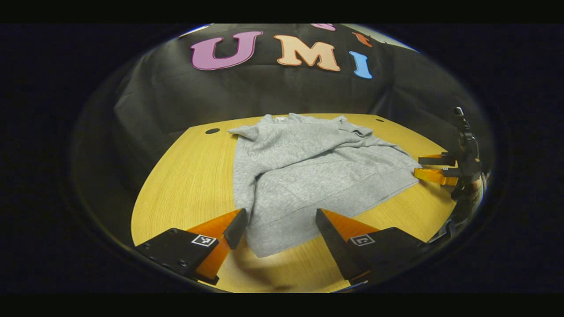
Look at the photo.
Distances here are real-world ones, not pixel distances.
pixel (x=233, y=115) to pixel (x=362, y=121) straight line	24.0 in.
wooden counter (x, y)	(x=185, y=176)
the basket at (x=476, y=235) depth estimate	No basket in this image.
